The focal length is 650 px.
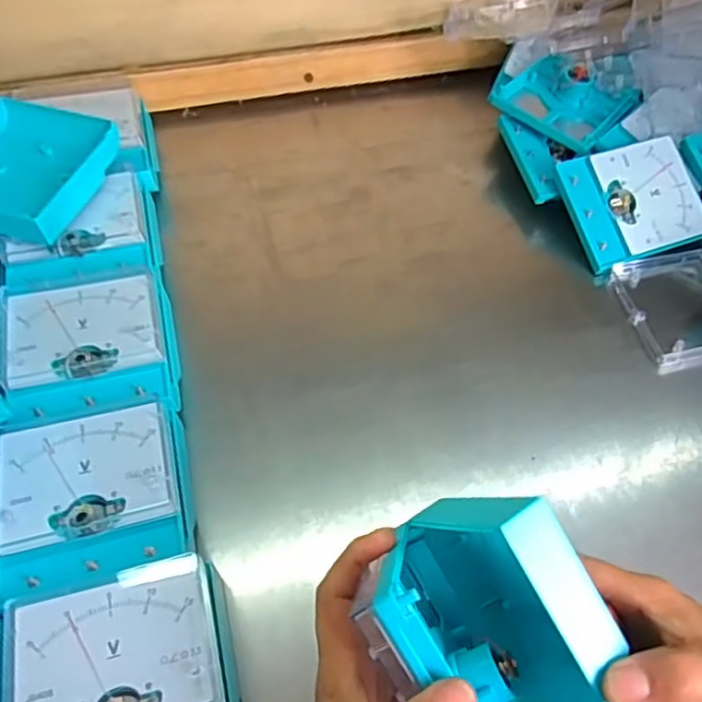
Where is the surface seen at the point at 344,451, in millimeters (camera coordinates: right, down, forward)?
(-2, 70, 437)

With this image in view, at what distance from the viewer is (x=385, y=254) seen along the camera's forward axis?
0.54 metres

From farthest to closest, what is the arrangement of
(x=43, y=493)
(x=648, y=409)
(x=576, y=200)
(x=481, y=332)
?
1. (x=576, y=200)
2. (x=481, y=332)
3. (x=648, y=409)
4. (x=43, y=493)

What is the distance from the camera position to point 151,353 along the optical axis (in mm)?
459

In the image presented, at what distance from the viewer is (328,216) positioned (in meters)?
0.58

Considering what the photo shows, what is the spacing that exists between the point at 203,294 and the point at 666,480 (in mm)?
370

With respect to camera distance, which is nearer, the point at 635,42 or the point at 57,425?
the point at 57,425

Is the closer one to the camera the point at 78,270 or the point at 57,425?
the point at 57,425

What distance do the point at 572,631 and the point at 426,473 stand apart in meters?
0.20

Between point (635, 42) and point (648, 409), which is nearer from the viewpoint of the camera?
point (648, 409)

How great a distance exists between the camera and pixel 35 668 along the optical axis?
33.0 centimetres

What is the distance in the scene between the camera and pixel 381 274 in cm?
53.0

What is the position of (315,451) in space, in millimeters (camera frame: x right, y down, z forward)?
(-21, 70, 439)

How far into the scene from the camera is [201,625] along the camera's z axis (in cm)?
33.6

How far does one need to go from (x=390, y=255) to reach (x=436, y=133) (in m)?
0.17

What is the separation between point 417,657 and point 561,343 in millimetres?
310

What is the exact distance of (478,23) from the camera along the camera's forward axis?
26.94 inches

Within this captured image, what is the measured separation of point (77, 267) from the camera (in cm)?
51.7

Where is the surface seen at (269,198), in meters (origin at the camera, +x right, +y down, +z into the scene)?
(-0.063, -0.124, 0.606)

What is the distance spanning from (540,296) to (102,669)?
1.260 feet

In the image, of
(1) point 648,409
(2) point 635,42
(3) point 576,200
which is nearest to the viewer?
(1) point 648,409

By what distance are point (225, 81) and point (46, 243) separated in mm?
239

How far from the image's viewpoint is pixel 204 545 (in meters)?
0.40
